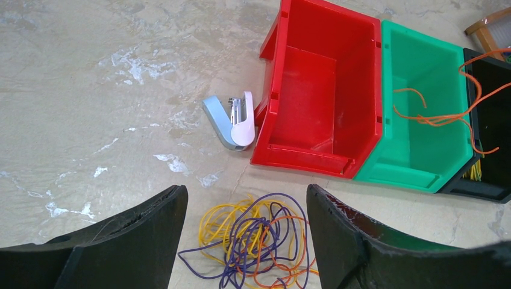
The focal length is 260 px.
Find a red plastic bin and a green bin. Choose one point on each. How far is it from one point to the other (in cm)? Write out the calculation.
Red plastic bin: pixel (318, 109), depth ~ 33.5 cm
Green bin: pixel (421, 153), depth ~ 34.3 cm
Difference across the image ~ 15.1 cm
Depth difference = 34.3 - 33.5 = 0.8 cm
Distance = sqrt(difference across the image**2 + depth difference**2) = sqrt(15.1**2 + 0.8**2) = 15.1 cm
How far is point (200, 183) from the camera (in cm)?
27.7
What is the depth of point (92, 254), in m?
0.064
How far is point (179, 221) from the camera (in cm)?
13.4
